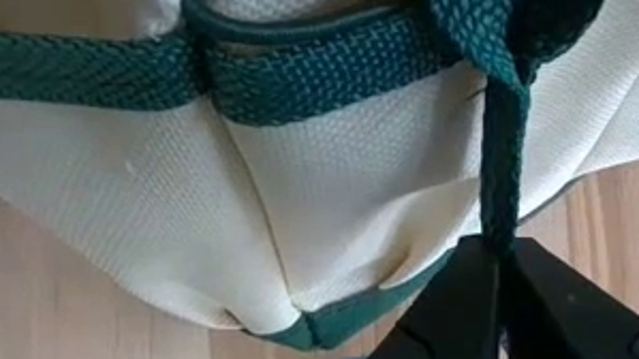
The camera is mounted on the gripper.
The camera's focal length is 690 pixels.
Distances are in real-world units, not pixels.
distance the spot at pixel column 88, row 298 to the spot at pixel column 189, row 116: 12 cm
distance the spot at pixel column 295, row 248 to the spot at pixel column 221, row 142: 3 cm
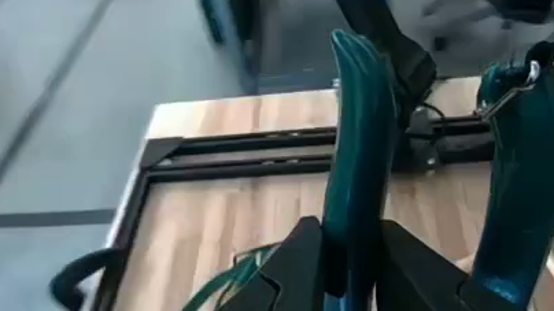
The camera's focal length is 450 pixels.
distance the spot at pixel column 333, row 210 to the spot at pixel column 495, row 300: 4 cm
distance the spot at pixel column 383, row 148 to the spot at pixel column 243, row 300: 5 cm
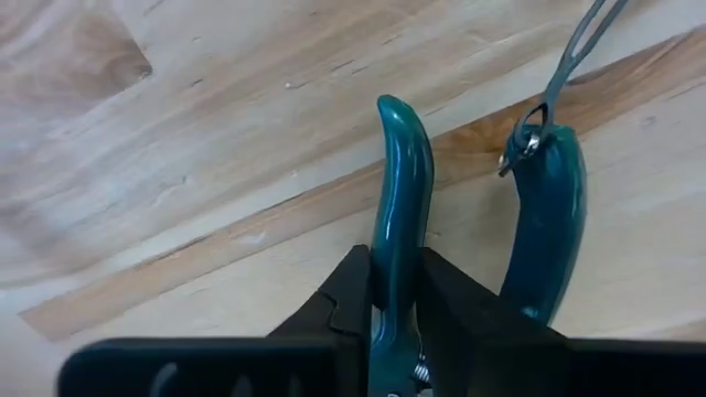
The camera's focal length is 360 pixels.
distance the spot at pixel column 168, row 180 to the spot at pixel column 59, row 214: 3 cm
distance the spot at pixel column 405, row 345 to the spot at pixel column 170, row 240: 7 cm
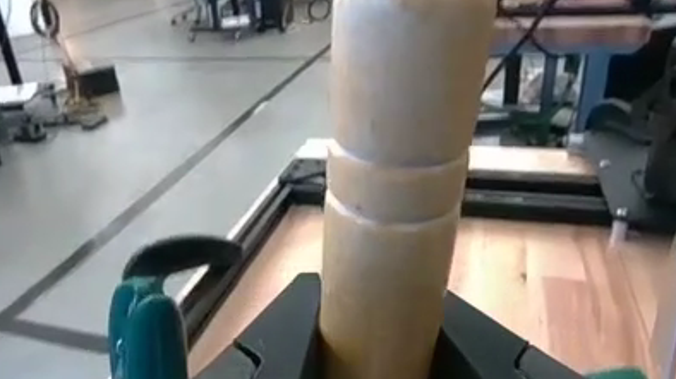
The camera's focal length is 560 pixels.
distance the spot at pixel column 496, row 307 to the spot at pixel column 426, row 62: 39 cm
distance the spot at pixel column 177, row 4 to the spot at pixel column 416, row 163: 633 cm
